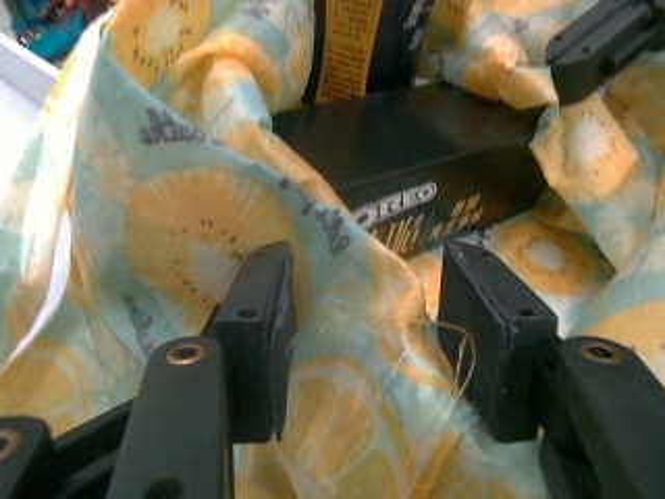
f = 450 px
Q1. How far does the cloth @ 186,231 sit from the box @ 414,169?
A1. 0.089 m

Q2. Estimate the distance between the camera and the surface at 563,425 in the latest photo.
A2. 0.068 m

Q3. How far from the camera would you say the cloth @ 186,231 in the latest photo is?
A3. 0.097 m

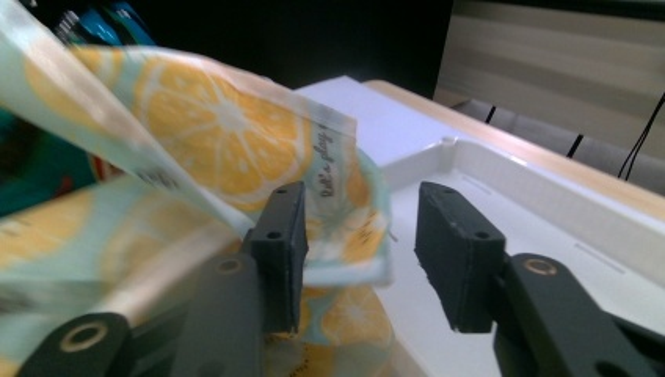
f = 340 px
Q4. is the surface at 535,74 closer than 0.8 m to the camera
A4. no

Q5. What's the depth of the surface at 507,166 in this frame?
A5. 0.318 m

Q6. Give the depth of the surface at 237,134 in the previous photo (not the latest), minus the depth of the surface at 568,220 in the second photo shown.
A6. -0.186 m

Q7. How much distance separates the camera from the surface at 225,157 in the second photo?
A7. 0.132 m

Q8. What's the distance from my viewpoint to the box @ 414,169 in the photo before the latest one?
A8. 0.158 m

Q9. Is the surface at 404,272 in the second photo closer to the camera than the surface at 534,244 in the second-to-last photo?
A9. no

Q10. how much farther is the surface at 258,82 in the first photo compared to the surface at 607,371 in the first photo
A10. 0.075 m

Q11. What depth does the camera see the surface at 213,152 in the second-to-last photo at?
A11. 0.091 m

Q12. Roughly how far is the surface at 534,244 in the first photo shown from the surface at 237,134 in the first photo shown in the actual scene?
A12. 0.170 m

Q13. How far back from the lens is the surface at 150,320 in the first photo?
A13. 0.113 m

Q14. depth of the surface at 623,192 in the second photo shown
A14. 0.358 m

